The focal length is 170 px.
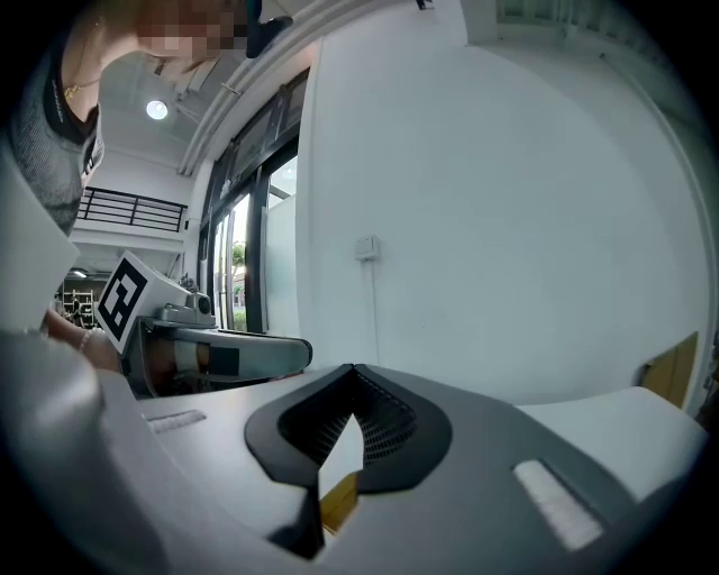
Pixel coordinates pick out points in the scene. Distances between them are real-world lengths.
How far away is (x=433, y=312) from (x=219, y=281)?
265.5cm

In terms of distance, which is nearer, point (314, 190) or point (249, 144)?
point (314, 190)

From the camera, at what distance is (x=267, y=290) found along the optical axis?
146.0 cm

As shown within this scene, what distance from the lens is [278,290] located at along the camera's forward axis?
54.24 inches

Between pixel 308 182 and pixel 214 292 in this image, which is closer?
pixel 308 182

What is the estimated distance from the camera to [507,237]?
0.391 m

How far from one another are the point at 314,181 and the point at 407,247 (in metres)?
0.575

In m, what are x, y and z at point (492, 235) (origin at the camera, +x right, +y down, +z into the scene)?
(0.394, -0.142, 0.413)

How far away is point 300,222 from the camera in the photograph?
2.499 feet

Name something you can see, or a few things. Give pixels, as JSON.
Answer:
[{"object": "container", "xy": [337, 501]}]

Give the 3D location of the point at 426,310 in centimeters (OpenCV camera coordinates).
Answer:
(21.4, 8.4, 50.7)

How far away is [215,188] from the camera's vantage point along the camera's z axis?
2.488 metres

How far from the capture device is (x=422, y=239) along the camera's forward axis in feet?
1.697

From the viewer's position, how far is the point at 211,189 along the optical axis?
2.716 meters

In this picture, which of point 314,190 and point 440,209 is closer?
point 440,209

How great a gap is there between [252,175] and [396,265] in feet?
6.753

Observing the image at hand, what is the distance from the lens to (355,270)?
634 mm

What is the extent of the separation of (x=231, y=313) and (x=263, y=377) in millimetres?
2378
